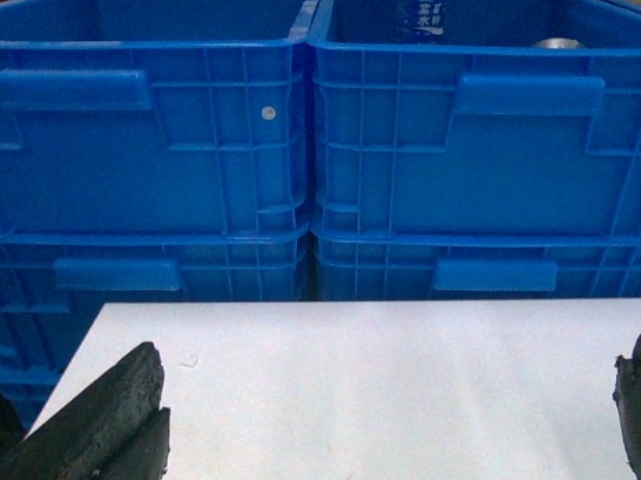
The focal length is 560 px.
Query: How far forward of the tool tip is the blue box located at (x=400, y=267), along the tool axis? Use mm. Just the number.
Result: 326
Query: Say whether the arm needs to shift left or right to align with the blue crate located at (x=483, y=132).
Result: right
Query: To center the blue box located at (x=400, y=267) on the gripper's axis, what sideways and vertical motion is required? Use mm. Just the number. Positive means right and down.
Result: 39, 196
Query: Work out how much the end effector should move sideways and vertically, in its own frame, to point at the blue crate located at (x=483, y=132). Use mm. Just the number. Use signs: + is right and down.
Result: 96, 74
